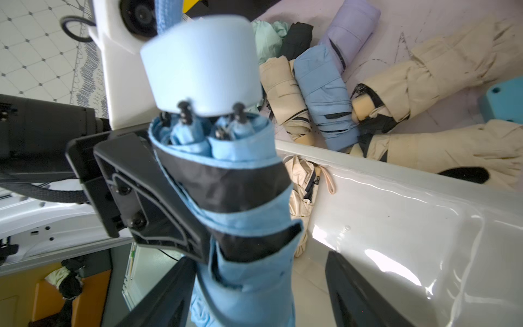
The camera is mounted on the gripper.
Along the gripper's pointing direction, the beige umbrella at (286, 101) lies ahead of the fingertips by 25.3 cm.
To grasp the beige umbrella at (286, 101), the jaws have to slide right.
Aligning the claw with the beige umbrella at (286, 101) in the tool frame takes 4.3 cm to the right and 3.3 cm up.
